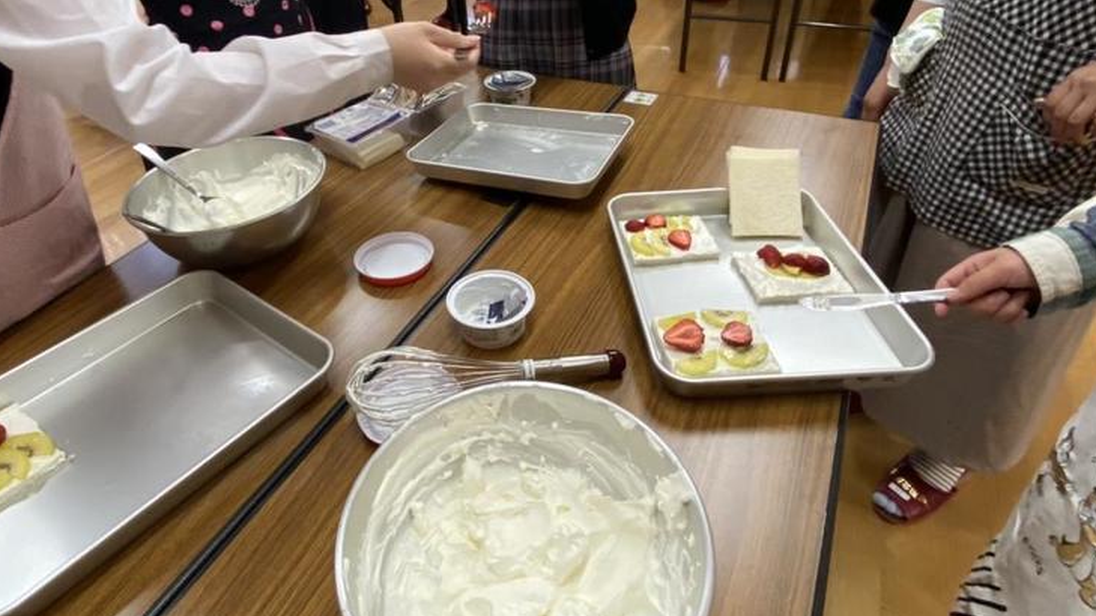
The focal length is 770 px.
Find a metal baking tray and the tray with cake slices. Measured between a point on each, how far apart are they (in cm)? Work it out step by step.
Metal baking tray: pixel (778, 323), depth ≈ 71.9 cm
Tray with cake slices: pixel (755, 287), depth ≈ 74.6 cm
Offset across the image ≈ 3.4 cm
Depth offset = 74.6 − 71.9 = 2.7 cm
Distance = √(offset across the image² + depth offset²) = √(3.4² + 2.7²) = 4.3 cm
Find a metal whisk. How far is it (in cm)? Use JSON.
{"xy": [445, 377], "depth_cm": 66.4}
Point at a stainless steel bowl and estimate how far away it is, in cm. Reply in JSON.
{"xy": [239, 233], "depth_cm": 75.1}
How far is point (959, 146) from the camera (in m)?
0.881
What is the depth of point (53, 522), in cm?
56.7
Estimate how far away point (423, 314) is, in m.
0.750
